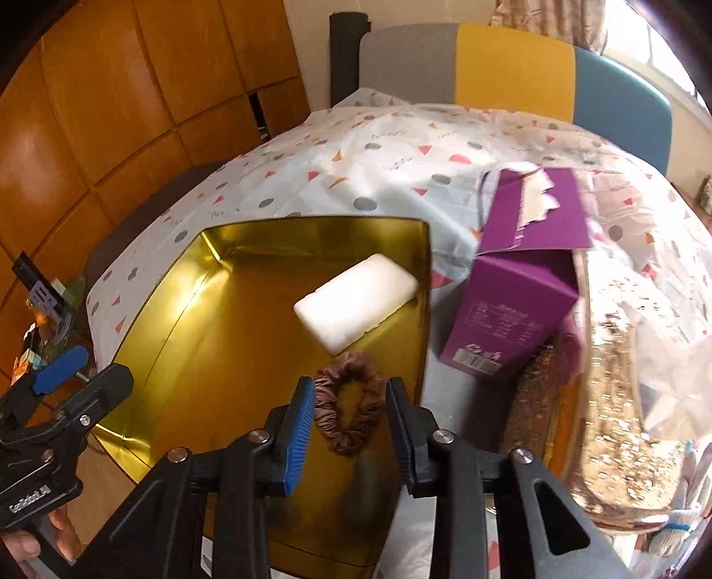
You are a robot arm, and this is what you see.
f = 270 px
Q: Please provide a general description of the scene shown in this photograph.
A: A gold-coloured tray rests on a bed and holds a white block and a brown scrunchie. A purple box and a glittery gold object lie to its right, with a headboard in the background. Black gripper parts with blue accents are visible in the foreground.
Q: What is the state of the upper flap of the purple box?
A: Open
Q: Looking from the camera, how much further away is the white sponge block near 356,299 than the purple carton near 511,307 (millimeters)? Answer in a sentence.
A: Subtracting the depth of the purple carton near 511,307 from that of the white sponge block near 356,299 gives 102 millimetres.
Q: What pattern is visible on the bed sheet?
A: The sheet is printed with scattered triangles and rounded spots on a white background.
